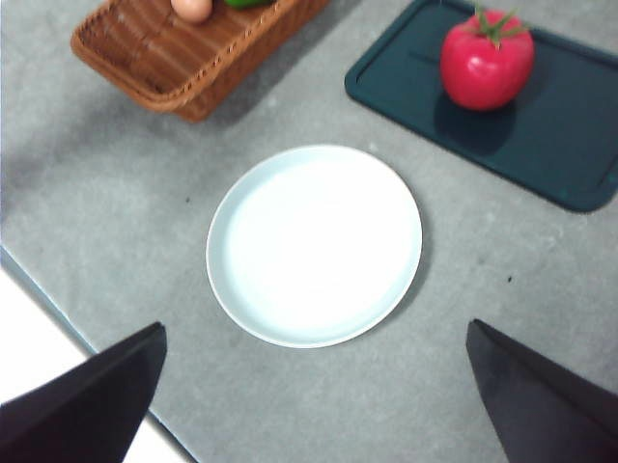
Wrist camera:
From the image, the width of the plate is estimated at 188 mm.
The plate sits 384 mm from the camera.
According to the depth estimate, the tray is 389 mm from the camera.
